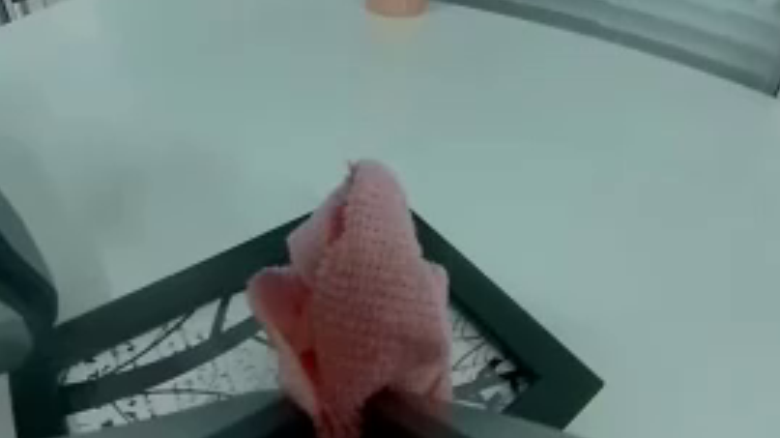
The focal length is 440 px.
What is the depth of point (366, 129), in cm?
23.4
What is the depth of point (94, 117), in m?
0.254
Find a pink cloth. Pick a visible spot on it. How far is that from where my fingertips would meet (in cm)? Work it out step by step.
Where the fingertips would meet: pixel (314, 382), depth ≈ 10.7 cm
Pink cloth: pixel (352, 320), depth ≈ 10.1 cm
Ahead = object depth − fingertip depth = 10.1 − 10.7 = -0.6 cm
Right of the fingertips ≈ 1.0 cm
Down from the fingertips ≈ -1.9 cm
Distance = √(ahead² + right² + down²) = √((-0.6)² + 1.0² + (-1.9)²) = 2.2 cm
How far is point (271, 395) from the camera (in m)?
0.098
